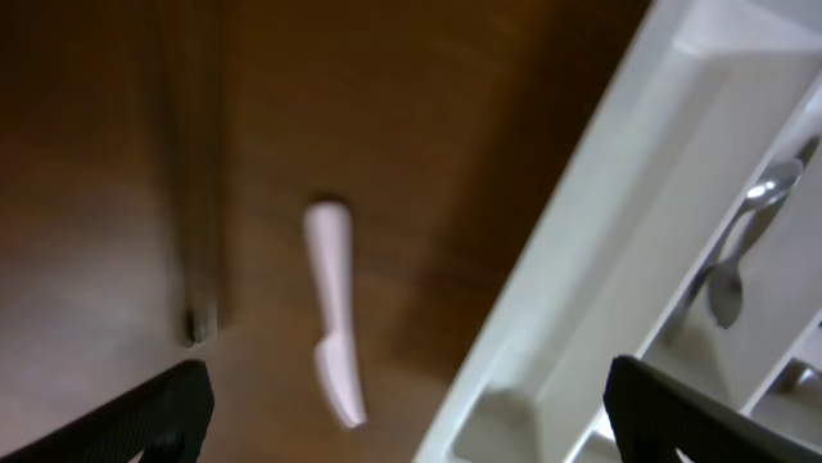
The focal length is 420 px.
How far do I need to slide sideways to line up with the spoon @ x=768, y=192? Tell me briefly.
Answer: Approximately 0.228 m to the right.
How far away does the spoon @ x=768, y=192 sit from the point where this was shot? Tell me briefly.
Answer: The camera is 0.264 m from the spoon @ x=768, y=192.
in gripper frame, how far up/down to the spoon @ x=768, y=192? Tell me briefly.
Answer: Go 0.021 m down.
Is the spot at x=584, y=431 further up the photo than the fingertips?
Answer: No.
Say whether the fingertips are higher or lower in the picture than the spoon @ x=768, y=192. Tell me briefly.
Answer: The fingertips are lower in the picture.
